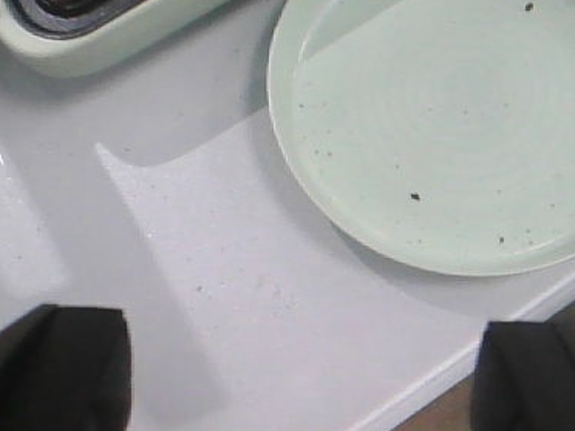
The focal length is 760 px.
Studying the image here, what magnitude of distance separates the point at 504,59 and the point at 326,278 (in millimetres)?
135

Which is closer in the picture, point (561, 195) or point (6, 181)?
point (561, 195)

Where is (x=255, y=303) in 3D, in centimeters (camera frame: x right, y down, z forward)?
(-1.4, 4.0, 34.4)

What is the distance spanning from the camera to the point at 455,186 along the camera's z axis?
34.4cm

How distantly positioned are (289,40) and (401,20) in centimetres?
5.6

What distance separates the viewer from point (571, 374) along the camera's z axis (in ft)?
0.316

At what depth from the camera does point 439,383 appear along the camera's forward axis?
32.7cm

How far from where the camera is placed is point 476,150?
348 millimetres

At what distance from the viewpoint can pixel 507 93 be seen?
0.353 m

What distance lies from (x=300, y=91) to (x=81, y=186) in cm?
11.5

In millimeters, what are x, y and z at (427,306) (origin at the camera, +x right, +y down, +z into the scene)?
(62, 40, 335)

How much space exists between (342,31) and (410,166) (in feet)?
0.253

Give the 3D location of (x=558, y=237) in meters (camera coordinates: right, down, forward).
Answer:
(0.119, 0.009, 0.332)

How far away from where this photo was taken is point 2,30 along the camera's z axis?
323 mm

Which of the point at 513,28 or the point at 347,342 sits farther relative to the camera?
the point at 513,28

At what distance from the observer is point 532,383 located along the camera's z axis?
9.5 centimetres

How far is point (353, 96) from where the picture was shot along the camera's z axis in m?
0.361

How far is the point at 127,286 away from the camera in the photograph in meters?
0.352

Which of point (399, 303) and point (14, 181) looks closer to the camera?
point (399, 303)

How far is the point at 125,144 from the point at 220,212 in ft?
0.194
